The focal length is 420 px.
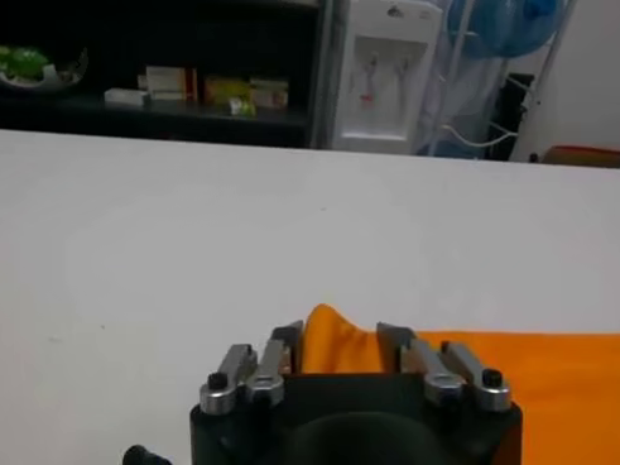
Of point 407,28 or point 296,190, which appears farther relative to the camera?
point 407,28

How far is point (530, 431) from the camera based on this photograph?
7.41 inches

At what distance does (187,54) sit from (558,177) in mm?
1488

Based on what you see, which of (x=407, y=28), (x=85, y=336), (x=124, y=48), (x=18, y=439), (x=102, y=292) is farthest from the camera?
(x=124, y=48)

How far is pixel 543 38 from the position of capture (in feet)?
4.198

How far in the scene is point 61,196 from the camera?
32.1 cm

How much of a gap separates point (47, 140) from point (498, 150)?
165.0 centimetres

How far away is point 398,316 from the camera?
247 millimetres

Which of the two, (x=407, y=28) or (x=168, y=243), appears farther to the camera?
(x=407, y=28)

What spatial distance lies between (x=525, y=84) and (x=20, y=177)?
176.7 cm

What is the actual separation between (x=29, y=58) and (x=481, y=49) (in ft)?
4.904

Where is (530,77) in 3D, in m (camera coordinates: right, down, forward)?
(0.884, -0.617, 1.625)

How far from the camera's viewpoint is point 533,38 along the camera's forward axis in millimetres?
1269

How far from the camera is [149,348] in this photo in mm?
212

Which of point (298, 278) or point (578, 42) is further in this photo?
point (578, 42)

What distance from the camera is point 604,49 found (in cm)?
171.3

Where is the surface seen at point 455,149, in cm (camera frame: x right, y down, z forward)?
(58.9, -33.4, 166.5)

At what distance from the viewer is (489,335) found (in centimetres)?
23.8

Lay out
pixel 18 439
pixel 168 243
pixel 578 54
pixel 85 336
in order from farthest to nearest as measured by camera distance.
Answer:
1. pixel 578 54
2. pixel 168 243
3. pixel 85 336
4. pixel 18 439

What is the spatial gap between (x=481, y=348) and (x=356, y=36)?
124.4 centimetres

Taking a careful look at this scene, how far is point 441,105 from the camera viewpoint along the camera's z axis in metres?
1.805

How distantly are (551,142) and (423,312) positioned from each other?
81.09 inches

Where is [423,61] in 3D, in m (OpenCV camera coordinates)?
(0.371, -0.556, 1.340)
